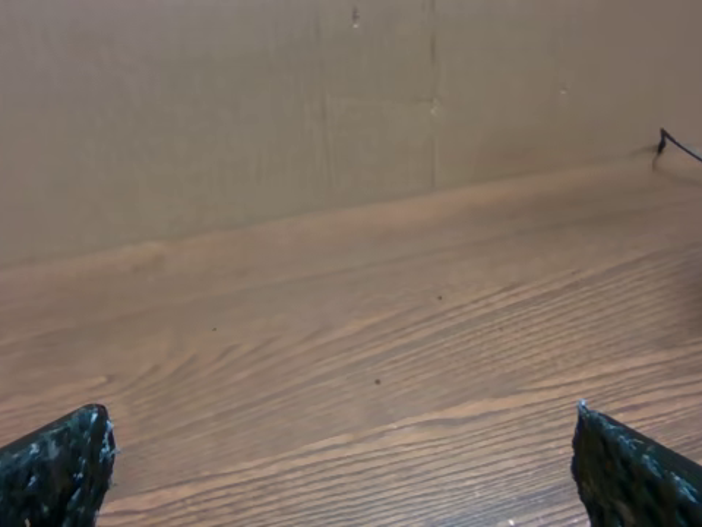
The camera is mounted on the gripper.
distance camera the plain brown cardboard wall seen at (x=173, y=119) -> 54.5cm
